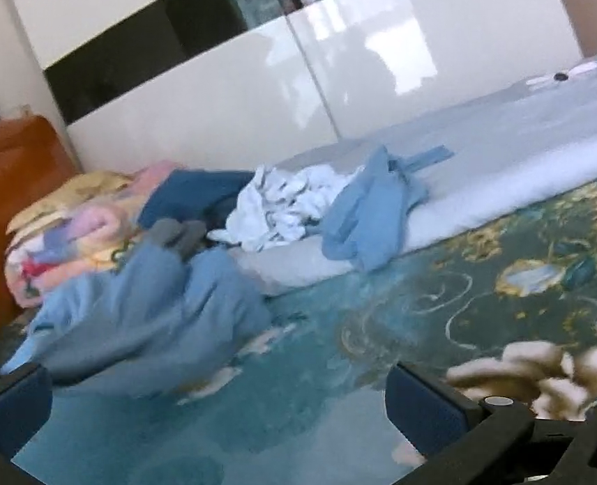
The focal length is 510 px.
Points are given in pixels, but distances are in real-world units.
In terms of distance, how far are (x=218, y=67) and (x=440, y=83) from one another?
0.848 metres

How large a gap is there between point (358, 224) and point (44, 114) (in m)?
1.861

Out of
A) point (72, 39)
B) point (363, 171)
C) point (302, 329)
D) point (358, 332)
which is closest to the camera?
point (358, 332)

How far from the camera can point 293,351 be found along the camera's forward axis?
528 millimetres

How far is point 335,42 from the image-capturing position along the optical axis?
1.847m

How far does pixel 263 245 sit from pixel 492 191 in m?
0.335

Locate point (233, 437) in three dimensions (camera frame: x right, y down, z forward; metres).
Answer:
(-0.050, 0.162, 0.412)

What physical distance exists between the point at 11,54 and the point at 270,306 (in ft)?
6.297

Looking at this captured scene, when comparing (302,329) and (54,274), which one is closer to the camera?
(302,329)

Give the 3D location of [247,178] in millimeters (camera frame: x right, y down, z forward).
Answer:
(-94, -120, 977)

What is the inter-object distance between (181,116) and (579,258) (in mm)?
1811

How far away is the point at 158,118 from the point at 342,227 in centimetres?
158.6

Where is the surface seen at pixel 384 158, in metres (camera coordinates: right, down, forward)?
(0.140, -0.134, 0.826)

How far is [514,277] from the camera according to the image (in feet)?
1.547

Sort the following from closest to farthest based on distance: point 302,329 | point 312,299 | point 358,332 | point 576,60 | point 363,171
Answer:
point 358,332 < point 302,329 < point 312,299 < point 363,171 < point 576,60

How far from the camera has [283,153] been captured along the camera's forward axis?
2.002 meters

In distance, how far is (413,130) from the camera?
4.119 ft

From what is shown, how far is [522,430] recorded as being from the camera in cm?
8.0

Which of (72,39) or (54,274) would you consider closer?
(54,274)

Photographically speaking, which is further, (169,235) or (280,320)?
(169,235)

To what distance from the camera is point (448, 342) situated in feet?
1.373

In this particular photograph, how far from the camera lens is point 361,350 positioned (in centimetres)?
47.2

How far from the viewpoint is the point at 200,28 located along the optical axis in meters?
1.895
